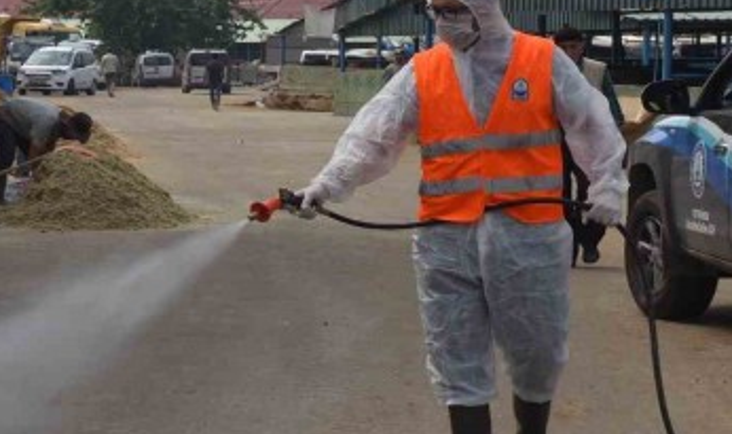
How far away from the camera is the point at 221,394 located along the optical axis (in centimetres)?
973

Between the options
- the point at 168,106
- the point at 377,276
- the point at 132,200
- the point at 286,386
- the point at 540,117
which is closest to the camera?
the point at 540,117

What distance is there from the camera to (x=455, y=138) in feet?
23.6

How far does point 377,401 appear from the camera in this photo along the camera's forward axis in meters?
9.65

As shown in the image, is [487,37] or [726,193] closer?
[487,37]

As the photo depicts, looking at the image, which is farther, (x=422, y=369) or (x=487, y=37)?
(x=422, y=369)

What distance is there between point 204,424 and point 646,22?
97.1 ft

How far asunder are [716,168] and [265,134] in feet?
96.2

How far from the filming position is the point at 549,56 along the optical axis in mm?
7221

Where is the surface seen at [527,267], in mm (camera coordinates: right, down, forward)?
(571, 180, 7143)

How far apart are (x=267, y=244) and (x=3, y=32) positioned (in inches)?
2102

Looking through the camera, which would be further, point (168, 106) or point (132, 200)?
point (168, 106)

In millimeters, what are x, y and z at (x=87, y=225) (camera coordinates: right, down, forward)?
(-2614, 77, 18712)

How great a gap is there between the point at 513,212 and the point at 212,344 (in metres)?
4.61

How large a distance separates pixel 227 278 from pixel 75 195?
14.9 ft

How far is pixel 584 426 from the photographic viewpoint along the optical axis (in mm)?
9060

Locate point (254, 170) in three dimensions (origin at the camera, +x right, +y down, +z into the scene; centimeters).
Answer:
(-157, -66, 2829)

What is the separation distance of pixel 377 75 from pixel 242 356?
125ft

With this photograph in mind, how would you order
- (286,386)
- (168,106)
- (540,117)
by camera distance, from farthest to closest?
(168,106), (286,386), (540,117)

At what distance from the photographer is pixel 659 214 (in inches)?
489

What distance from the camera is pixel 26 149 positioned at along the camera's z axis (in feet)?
64.4

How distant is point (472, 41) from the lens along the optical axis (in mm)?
7223

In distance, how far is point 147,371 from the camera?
10.4 meters
